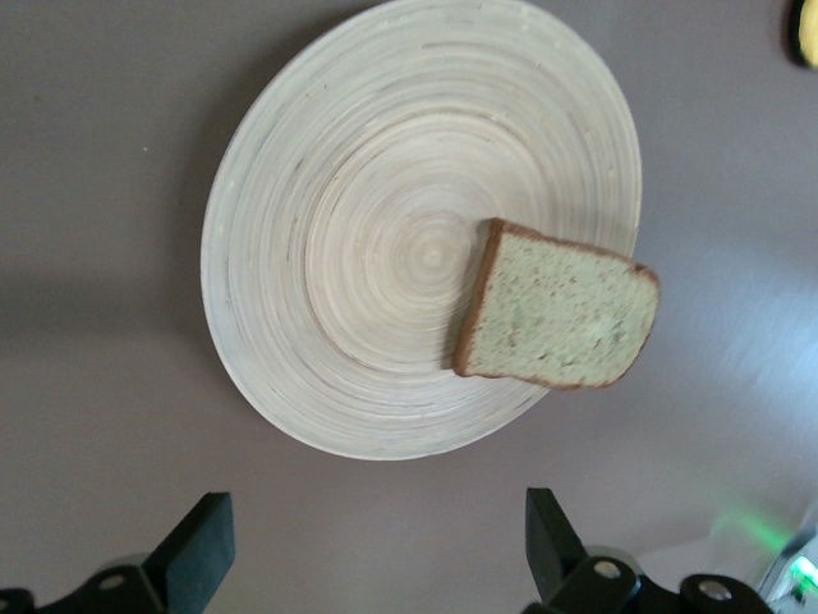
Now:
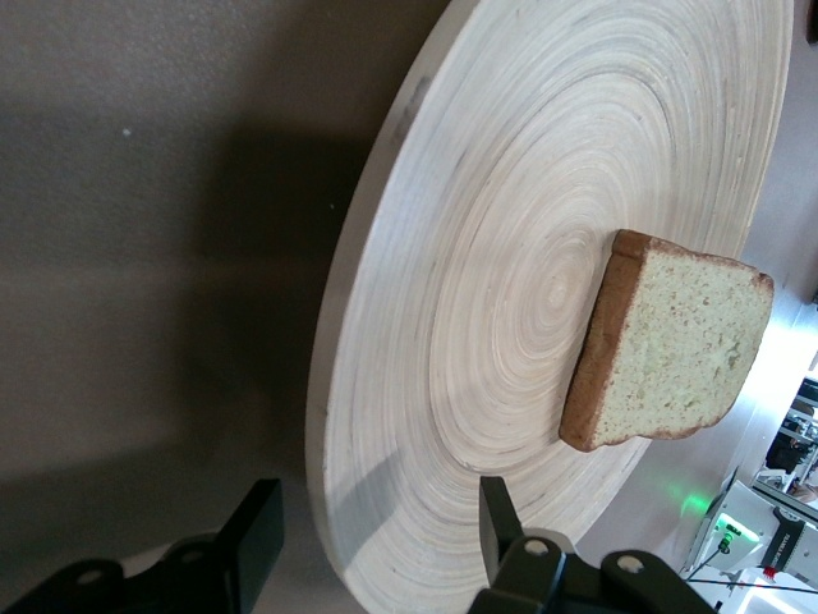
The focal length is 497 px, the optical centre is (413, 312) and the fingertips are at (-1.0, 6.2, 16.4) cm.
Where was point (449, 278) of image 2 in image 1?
[314, 228]
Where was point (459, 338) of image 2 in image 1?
[329, 270]
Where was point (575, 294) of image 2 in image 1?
[453, 260]
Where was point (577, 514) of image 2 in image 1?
[465, 427]
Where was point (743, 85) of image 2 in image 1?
[589, 116]
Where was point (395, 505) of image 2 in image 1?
[280, 357]
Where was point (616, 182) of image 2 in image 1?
[480, 183]
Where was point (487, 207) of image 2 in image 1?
[341, 191]
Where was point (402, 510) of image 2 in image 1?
[287, 363]
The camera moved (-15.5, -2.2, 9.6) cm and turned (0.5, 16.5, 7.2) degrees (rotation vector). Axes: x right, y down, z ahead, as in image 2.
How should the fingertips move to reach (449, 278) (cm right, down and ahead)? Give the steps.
Same point in image 1: (314, 228)
Lens distortion: small
With the camera's turn undone = (314, 228) rotated by (-0.5, -16.5, -7.2) degrees = (141, 248)
Disparity in x = 141 - 449 = -308 px
Pixels from centre = 141 - 413 = -272 px
Depth = (focal length · move right - pixels from centre · move ahead) / disparity = (497 · (-15.5) - (-272) · 9.6) / (-308) = (-7703.5 - (-2611.2)) / (-308) = -5092.3 / (-308) = 16.5 cm
Right of the camera = (x - centre x) · depth / focal length = (449 - 413) · 16.5 / 497 = 1.2 cm
Down from the camera = (y - centre y) · depth / focal length = (278 - 312) · 16.5 / 497 = -1.1 cm
From the fingertips = (right, down, depth) - fingertips = (1.2, -1.1, 16.5) - (-1.0, 6.2, 16.4) = (2.2, -7.3, 0.1) cm
Between the fingers? no
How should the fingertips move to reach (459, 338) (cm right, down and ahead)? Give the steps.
Same point in image 1: (329, 270)
Lens distortion: small
With the camera's turn undone = (329, 270) rotated by (-0.5, -16.5, -7.2) degrees = (165, 292)
Disparity in x = 165 - 459 = -294 px
Pixels from centre = 165 - 413 = -248 px
Depth = (focal length · move right - pixels from centre · move ahead) / disparity = (497 · (-15.5) - (-248) · 9.6) / (-294) = (-7703.5 - (-2380.8)) / (-294) = -5322.7 / (-294) = 18.1 cm
Right of the camera = (x - centre x) · depth / focal length = (459 - 413) · 18.1 / 497 = 1.7 cm
Down from the camera = (y - centre y) · depth / focal length = (338 - 312) · 18.1 / 497 = 0.9 cm
From the fingertips = (right, down, depth) - fingertips = (1.7, 0.9, 18.1) - (-1.0, 6.2, 16.4) = (2.7, -5.3, 1.7) cm
Between the fingers? no
